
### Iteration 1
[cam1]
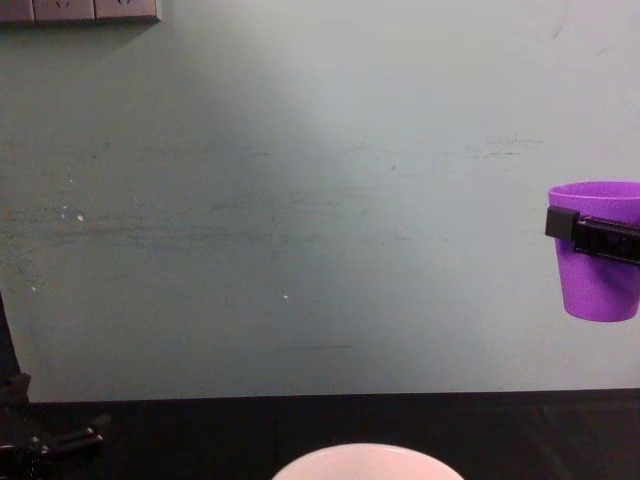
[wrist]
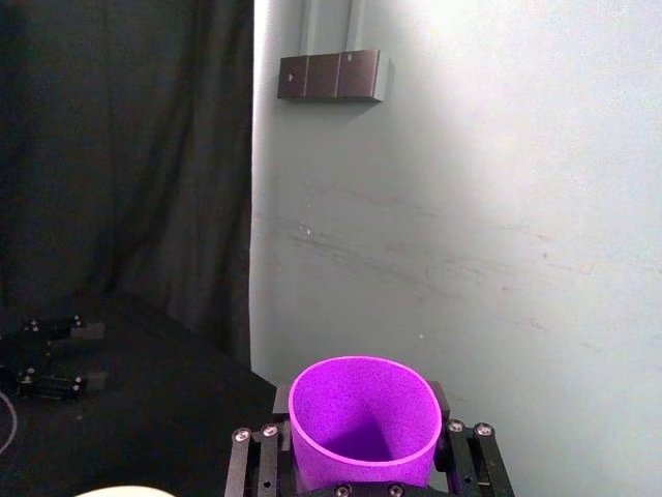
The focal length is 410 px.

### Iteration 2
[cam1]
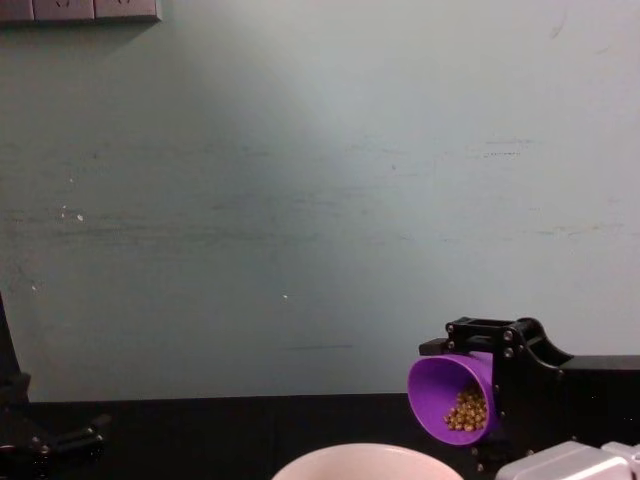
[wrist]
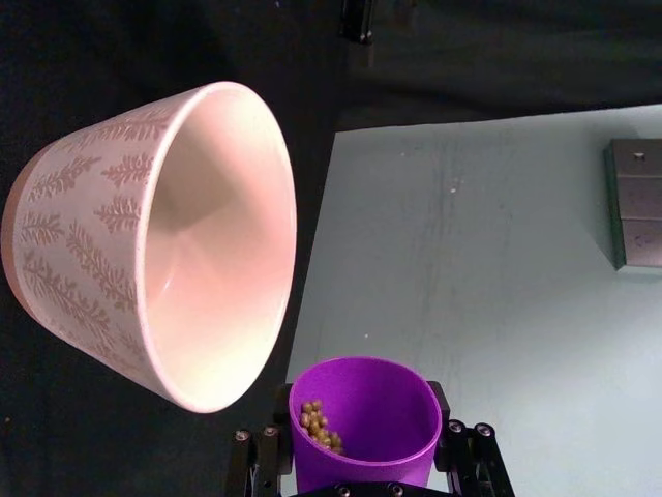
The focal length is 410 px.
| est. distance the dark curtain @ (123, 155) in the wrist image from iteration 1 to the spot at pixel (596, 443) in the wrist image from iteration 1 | 994mm |
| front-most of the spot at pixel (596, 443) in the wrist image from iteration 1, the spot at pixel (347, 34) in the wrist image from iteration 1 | the spot at pixel (596, 443) in the wrist image from iteration 1 |
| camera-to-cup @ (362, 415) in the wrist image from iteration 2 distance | 162mm |
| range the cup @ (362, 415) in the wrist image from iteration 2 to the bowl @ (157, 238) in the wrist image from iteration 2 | 143mm |
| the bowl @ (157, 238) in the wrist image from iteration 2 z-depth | 222mm |
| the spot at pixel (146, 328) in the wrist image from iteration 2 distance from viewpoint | 120mm |
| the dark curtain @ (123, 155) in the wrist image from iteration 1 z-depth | 846mm |
